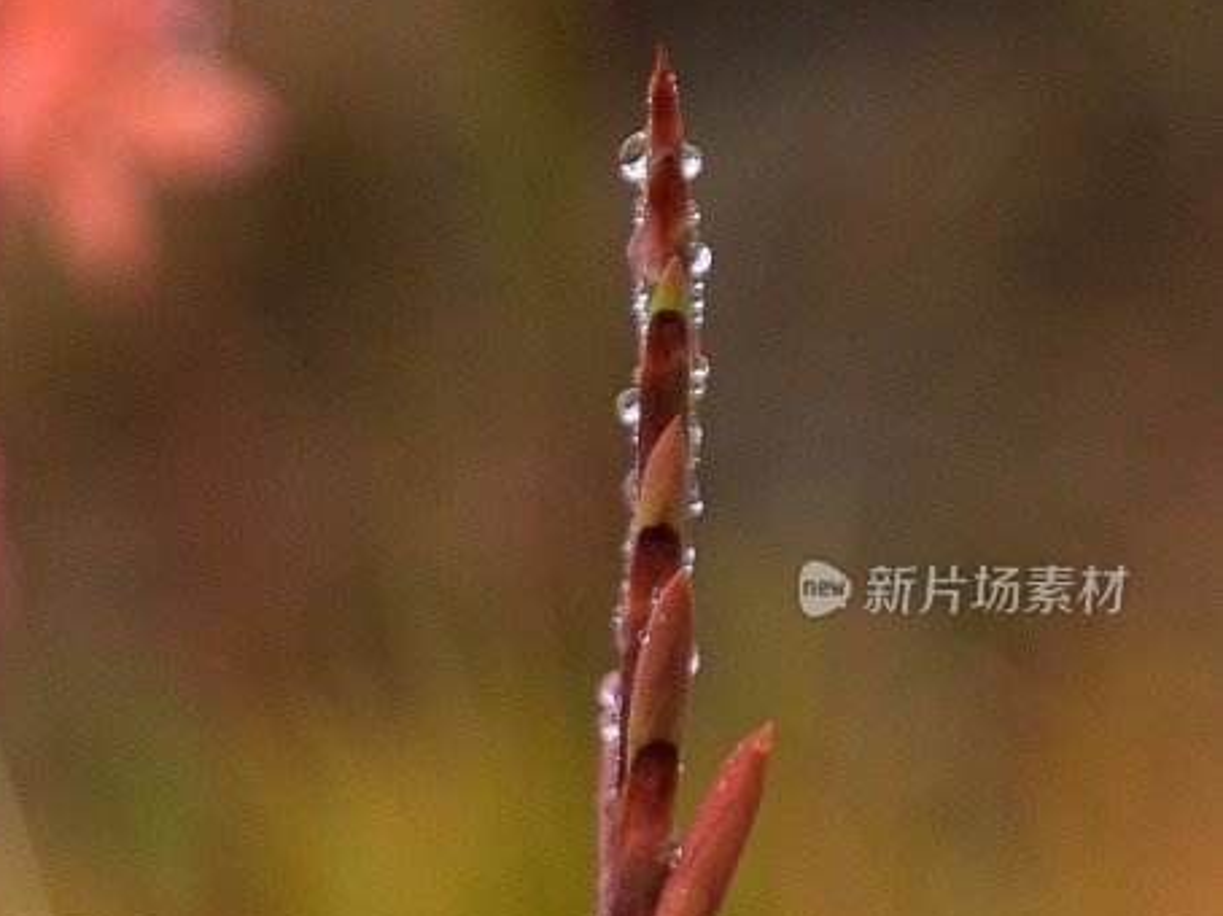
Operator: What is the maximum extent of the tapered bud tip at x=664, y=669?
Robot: Somewhere around 0.019m.
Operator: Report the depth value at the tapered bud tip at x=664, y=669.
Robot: It's roughly 0.349m from the lens.
